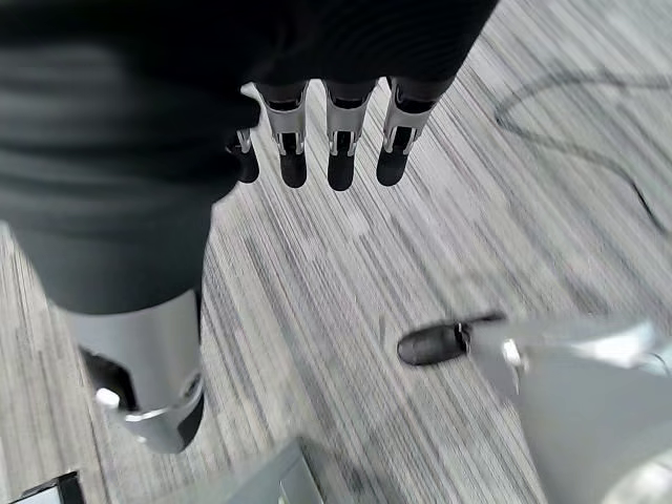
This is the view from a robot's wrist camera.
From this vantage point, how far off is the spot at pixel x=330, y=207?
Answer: 66.7 centimeters
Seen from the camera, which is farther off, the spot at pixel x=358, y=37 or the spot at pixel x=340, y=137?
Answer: the spot at pixel x=340, y=137
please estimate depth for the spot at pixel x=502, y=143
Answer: 60.5 centimeters
